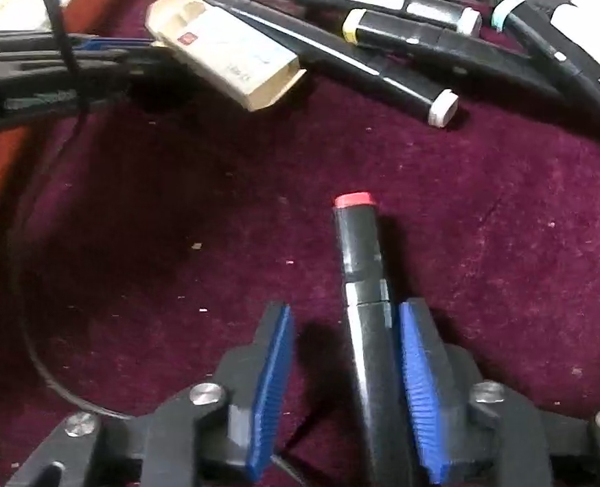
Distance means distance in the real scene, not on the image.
Input: Could you work out the distance between the point at (220, 257) and the point at (193, 429)? Roughly is fine. Write numbers in words.
Output: Nine centimetres.
Input: Ranking the point at (408, 22) and the point at (193, 429) by distance from the camera, which comes out farther?
Output: The point at (408, 22).
Input: How far away does the point at (178, 149) sit from the point where this was shot? Roughly is fine. Write numbers in words.
Output: Nineteen centimetres.
Input: Compute the depth of the point at (444, 143) in camera coordinates. Roughly is fine. Write numbers in words.
Output: Fourteen centimetres.
Input: Measure the point at (444, 143) to the point at (174, 269), straight line. Roughly is fine. Write numbers in words.
Output: Eleven centimetres.
Input: Depth check: which is nearer the camera, the point at (174, 269) or the point at (326, 376)?
Output: The point at (326, 376).
